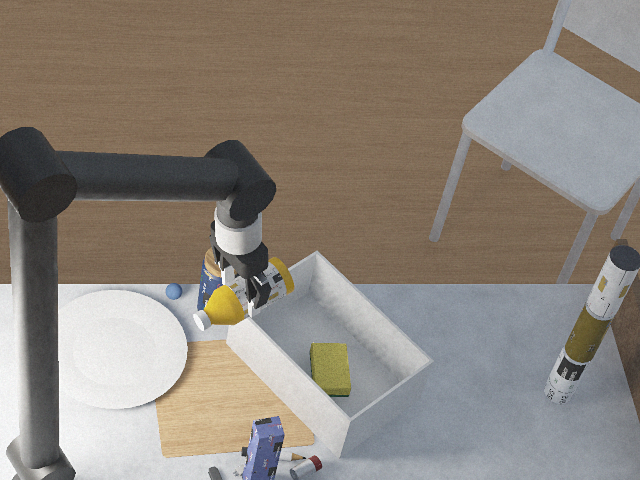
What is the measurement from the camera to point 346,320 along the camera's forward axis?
2519 millimetres

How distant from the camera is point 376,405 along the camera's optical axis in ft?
7.58

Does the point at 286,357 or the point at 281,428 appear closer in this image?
the point at 281,428

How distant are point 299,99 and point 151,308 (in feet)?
5.76

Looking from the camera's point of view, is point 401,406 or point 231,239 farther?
point 401,406

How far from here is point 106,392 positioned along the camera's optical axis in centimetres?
236.8

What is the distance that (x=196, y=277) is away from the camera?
3.66 metres

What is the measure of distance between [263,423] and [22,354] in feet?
1.48

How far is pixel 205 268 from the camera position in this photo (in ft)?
7.92

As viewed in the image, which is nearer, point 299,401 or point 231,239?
point 231,239

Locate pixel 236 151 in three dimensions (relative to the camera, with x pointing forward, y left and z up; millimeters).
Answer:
(1910, 115, 122)

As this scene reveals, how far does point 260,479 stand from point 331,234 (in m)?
1.62

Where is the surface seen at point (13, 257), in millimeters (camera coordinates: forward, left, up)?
(1725, 382, -22)

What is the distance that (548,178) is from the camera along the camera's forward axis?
3.44m

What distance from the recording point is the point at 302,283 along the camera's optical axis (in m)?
2.53

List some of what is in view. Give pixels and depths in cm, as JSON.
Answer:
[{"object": "plate", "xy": [118, 349], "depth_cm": 243.5}]

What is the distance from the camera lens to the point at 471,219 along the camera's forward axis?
3.93 metres

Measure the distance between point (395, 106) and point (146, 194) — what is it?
2.49 m
